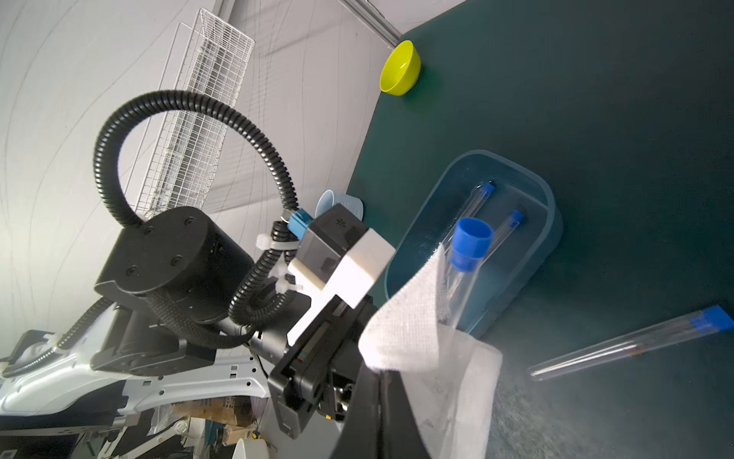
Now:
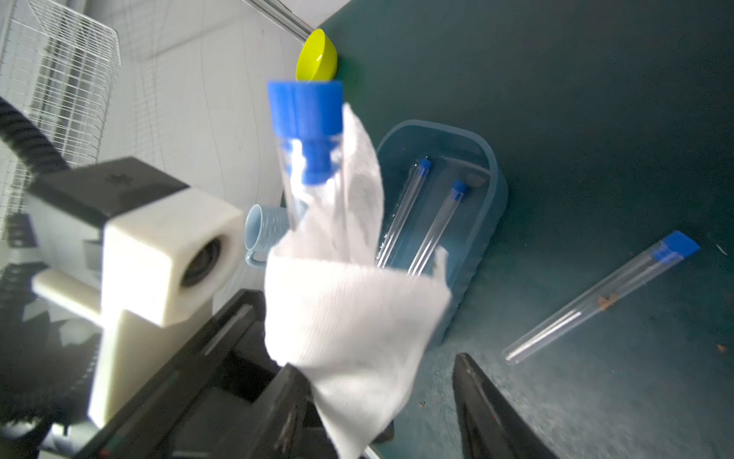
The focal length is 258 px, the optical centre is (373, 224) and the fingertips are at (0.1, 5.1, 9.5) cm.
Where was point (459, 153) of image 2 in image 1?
[521, 185]
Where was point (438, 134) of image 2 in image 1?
[504, 166]
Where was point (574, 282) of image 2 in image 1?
[608, 326]
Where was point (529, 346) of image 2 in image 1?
[554, 369]
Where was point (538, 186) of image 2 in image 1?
[593, 231]
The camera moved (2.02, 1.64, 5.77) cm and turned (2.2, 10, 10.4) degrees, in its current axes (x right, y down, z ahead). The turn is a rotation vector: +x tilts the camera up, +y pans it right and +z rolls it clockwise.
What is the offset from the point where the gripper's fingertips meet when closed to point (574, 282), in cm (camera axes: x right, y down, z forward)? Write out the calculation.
Match in image 1: (608, 326)
Lens distortion: small
Corrected for the turn = (608, 326) rotated by (-2.2, -10, -10.4) degrees = (551, 288)
Parallax in x = 551 - 574 = -23 px
Pixels from centre = 551 - 373 = 178 px
Depth = (focal length * move right - pixels from centre * move ahead) / parallax = (258 * 2.02 - 178 * 5.77) / (-23) = (521.16 - 1027.06) / (-23) = -505.9 / (-23) = 22.0 cm
Right of the camera ~ 17.1 cm
Down from the camera ~ 4.7 cm
Offset = (right, down, depth) - fingertips = (17.1, 4.7, 22.0) - (0.1, 5.1, 9.5) = (17.0, -0.4, 12.5) cm
Is that point where the fingertips would close? no
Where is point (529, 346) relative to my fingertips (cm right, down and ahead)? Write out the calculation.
Match in image 1: (554, 369)
Lens distortion: small, but non-square pixels can throw off triangulation
Estimated depth ~ 23.4 cm
Right of the camera ~ 14.1 cm
Down from the camera ~ 10.3 cm
Offset = (right, down, depth) - fingertips = (14.1, 10.3, 23.4) - (0.1, 5.1, 9.5) = (14.0, 5.2, 13.9) cm
Is that point where the fingertips would close? no
